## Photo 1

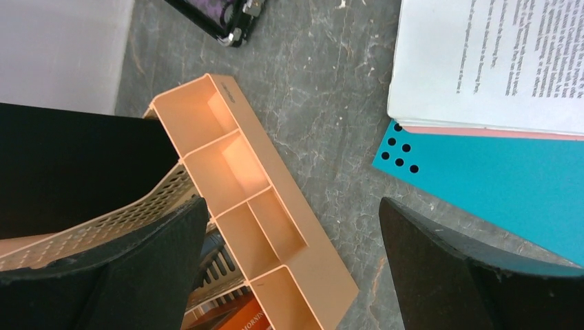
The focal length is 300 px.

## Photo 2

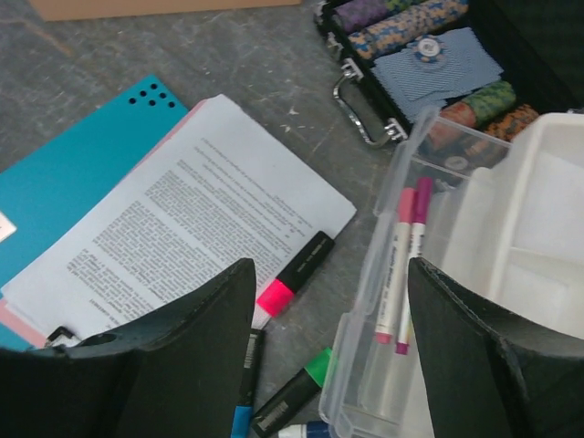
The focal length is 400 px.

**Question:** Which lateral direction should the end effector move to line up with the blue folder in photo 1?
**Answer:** right

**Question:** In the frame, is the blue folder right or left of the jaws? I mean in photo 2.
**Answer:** left

